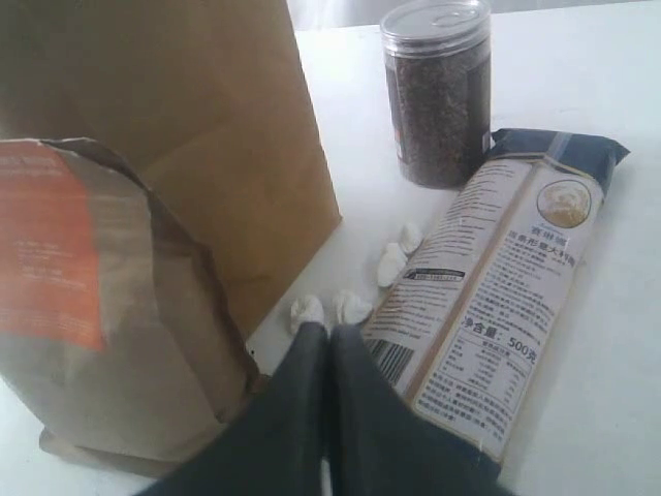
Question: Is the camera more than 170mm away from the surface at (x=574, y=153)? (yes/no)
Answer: yes

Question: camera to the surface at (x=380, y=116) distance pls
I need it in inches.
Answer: 20.2in

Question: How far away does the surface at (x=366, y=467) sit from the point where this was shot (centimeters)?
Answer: 6.5cm

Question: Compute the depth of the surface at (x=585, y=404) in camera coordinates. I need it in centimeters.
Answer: 24.4cm

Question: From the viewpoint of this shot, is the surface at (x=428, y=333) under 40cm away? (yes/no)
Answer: yes

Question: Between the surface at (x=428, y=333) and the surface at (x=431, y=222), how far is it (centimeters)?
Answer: 11.9cm

